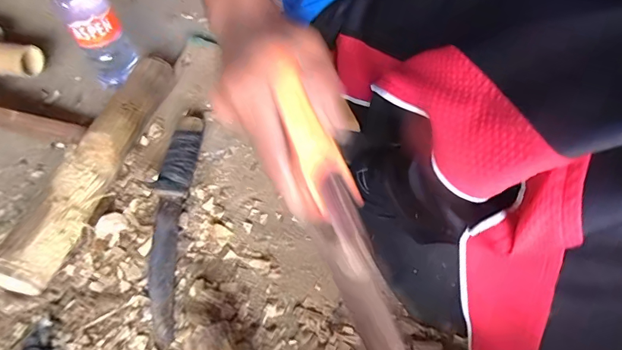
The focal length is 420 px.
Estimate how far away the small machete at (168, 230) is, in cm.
53.8
